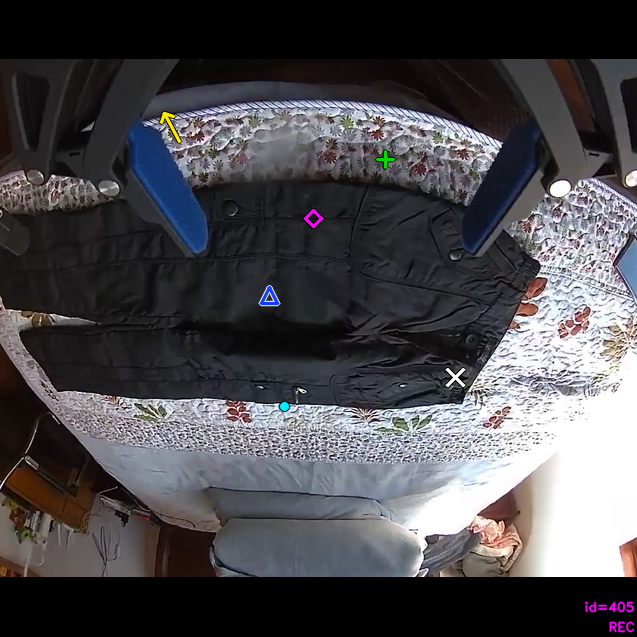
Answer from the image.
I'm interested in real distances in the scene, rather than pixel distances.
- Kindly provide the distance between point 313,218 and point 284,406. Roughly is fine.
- 17 inches.
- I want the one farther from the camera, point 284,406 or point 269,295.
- Point 284,406.
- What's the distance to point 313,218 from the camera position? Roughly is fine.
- 13 inches.
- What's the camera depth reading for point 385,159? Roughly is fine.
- 12 inches.
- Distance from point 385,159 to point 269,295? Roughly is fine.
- 9 inches.
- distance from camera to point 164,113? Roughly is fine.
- 11 inches.
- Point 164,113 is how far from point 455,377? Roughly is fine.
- 23 inches.
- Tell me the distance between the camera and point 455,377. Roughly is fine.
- 20 inches.
